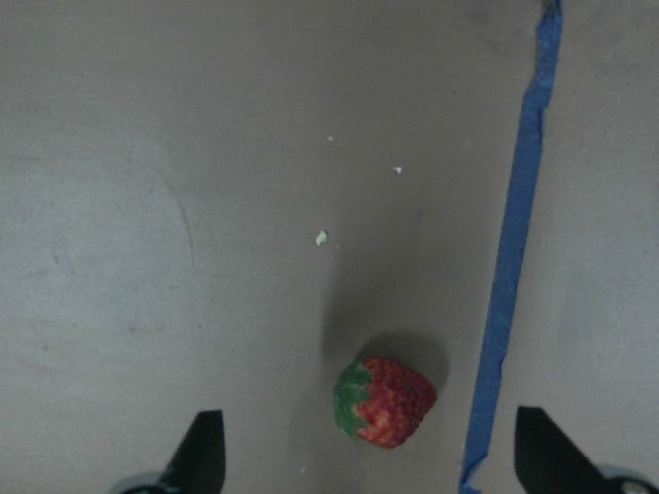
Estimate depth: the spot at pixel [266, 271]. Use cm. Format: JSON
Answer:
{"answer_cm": 18.6}
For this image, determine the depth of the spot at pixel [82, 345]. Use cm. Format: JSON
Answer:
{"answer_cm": 19.1}
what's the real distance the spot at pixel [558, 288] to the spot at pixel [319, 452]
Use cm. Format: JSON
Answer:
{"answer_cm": 11.8}
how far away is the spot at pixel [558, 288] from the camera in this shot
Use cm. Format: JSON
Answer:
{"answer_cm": 18.7}
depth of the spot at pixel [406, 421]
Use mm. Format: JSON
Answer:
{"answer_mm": 166}
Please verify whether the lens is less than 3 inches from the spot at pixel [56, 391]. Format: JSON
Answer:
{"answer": false}
